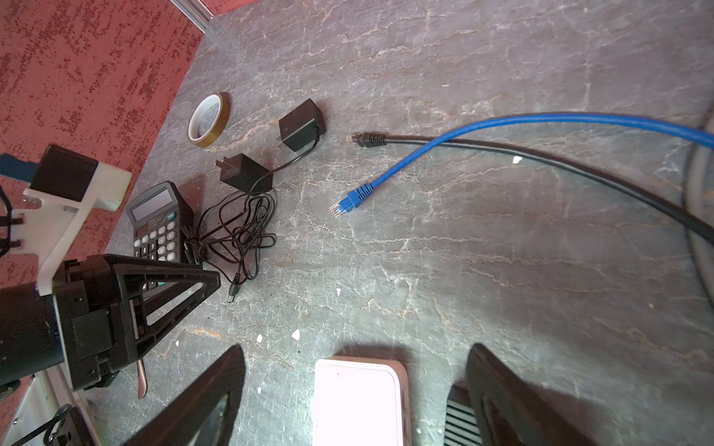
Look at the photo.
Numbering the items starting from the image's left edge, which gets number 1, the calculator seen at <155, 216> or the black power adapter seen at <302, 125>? the calculator
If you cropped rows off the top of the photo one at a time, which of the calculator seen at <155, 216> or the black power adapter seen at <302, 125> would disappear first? the black power adapter
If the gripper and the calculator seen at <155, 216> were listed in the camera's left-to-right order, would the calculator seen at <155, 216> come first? yes
